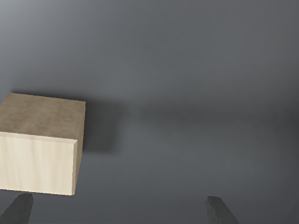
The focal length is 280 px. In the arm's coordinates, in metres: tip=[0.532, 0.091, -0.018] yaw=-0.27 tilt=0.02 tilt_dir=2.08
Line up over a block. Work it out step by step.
Block: at (37, 143)
Where the gripper would land: (123, 111)
Gap right in the image ≈ -0.039 m
Gap up in the image ≈ 0.006 m, after correcting for the viewing angle (in raw pixels, the point is below the landing spot)
Image right, in the arm's axes = (cos(yaw), sin(yaw)) = (cos(-0.27), sin(-0.27)) = (0.964, -0.267)
Image up, in the arm's axes = (-sin(yaw), cos(yaw)) = (0.267, 0.964)
Move = gap right × image right + gap up × image up = -0.039 × (0.964, -0.267) + 0.006 × (0.267, 0.964) = (-0.036, 0.016) m
New position = tip + move = (0.532, 0.091) + (-0.036, 0.016) = (0.496, 0.107) m
Distance to move = √((-0.036)² + 0.016²) = 0.039 m
Lined up to begin with (within 0.02 m)? 0.039 ≥ 0.02, so no
